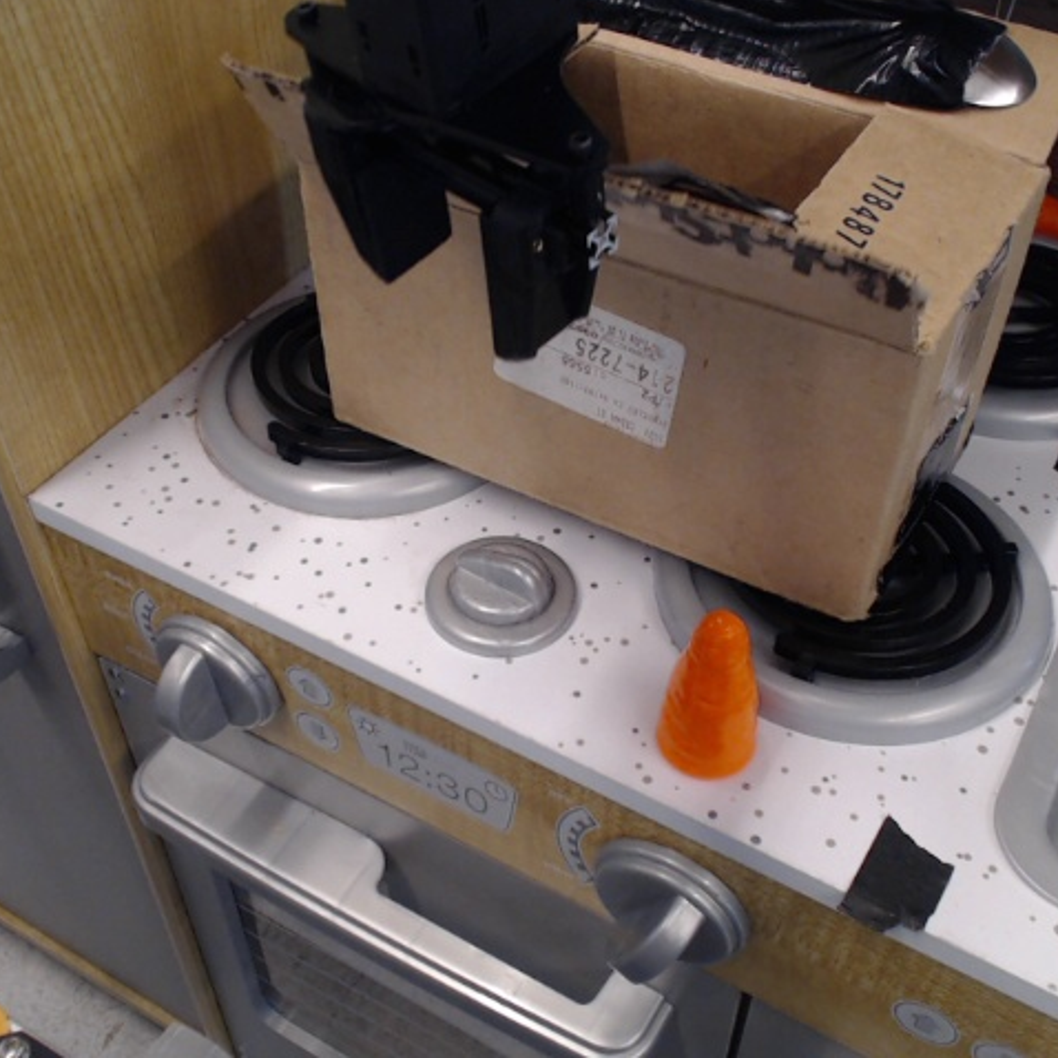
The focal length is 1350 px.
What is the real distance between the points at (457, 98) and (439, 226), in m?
0.078
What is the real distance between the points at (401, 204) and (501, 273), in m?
0.059
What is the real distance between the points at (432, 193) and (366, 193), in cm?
2.5
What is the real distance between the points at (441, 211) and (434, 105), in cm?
7.6
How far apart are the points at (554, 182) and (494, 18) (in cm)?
3.7
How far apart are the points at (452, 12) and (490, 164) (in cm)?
4.1
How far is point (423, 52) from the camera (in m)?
0.287
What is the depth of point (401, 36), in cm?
28.8
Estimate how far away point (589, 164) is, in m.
0.285
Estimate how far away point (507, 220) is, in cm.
30.1
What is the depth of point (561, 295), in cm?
33.9
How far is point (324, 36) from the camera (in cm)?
32.6
